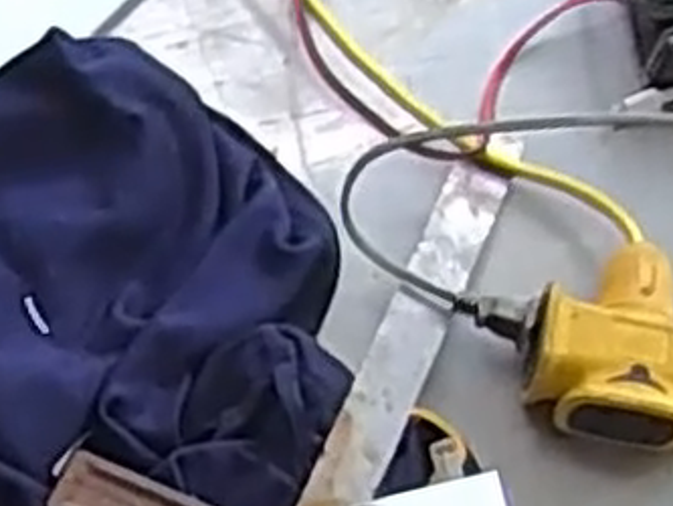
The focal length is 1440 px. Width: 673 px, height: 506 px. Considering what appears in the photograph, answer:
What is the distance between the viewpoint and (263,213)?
0.628 meters

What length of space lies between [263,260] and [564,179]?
0.477 ft

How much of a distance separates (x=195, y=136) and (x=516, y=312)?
16.0cm

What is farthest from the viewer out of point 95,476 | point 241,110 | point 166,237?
point 241,110

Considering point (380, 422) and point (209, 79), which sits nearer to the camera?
point (380, 422)

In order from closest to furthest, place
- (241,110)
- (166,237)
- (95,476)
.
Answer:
(95,476), (166,237), (241,110)

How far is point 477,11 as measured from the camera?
27.61 inches

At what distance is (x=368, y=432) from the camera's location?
0.578m

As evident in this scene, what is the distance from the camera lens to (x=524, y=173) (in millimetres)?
655

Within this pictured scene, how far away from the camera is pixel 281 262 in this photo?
615 mm

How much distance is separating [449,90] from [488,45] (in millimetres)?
31

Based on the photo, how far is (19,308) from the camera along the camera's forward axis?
593 mm

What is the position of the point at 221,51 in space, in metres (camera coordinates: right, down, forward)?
(-0.055, -0.095, 0.687)

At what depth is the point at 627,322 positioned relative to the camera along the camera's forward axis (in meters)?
0.595

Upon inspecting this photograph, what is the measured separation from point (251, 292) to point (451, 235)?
99 millimetres

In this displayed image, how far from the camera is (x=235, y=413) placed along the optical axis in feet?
1.877

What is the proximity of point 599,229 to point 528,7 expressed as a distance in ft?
0.405

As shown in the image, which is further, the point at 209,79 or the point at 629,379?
the point at 209,79

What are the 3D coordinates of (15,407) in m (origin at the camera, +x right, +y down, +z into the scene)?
(-0.125, 0.060, 0.557)

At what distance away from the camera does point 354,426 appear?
0.579 metres

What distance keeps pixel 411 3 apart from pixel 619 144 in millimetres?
121

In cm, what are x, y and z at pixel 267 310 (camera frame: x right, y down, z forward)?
(-2.9, 2.4, 59.9)

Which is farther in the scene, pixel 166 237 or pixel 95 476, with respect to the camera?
pixel 166 237
